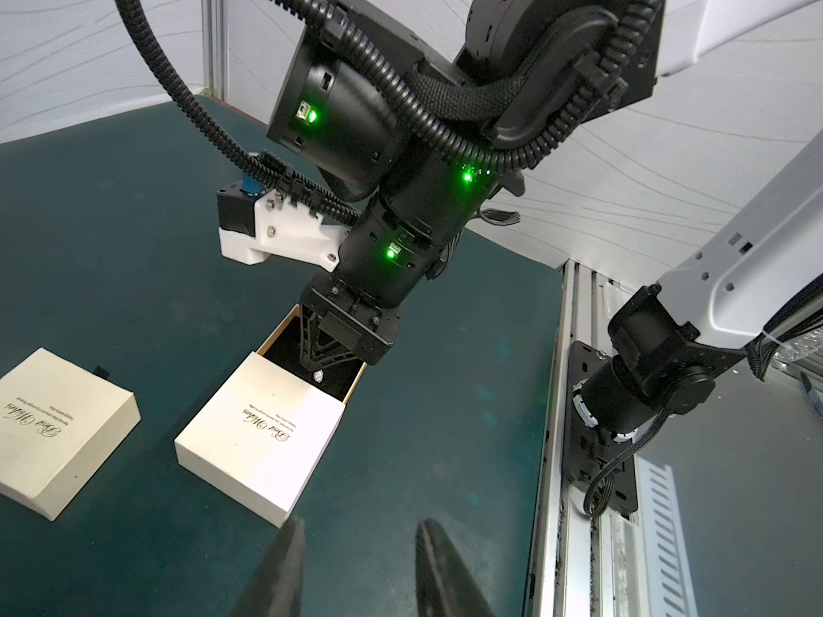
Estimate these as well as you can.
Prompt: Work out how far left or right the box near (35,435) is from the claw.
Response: It's 8.1 in to the left.

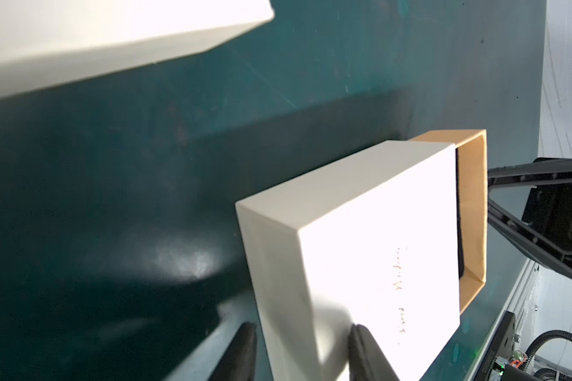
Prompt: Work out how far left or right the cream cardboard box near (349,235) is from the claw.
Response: It's 0.5 in to the right.

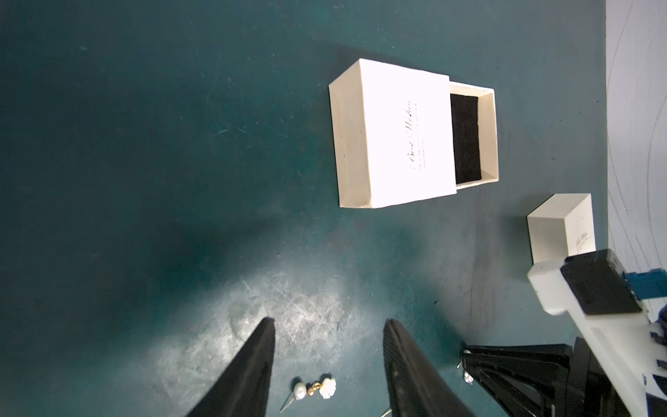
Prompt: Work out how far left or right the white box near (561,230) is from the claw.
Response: It's 10.4 in to the right.

